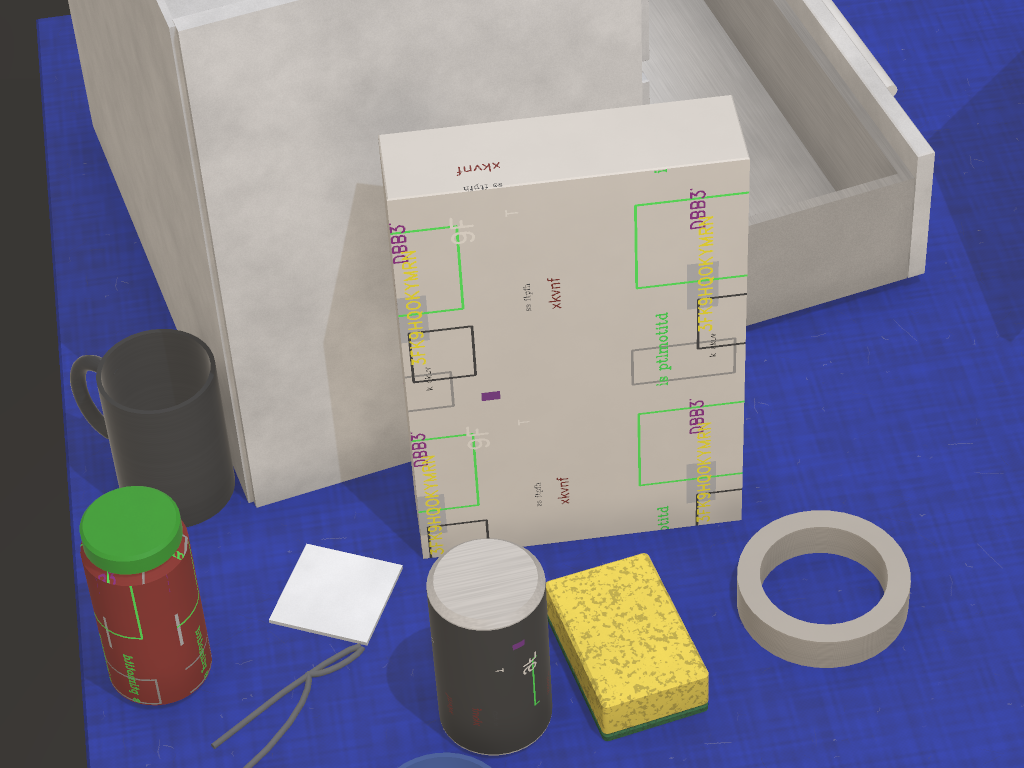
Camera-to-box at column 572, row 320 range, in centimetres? 157
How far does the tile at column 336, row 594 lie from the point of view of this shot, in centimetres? 168
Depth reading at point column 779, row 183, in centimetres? 191
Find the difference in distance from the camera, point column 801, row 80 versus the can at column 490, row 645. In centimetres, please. 38
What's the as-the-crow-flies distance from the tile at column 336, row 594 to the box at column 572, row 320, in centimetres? 24
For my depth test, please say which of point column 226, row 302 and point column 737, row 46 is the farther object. point column 737, row 46
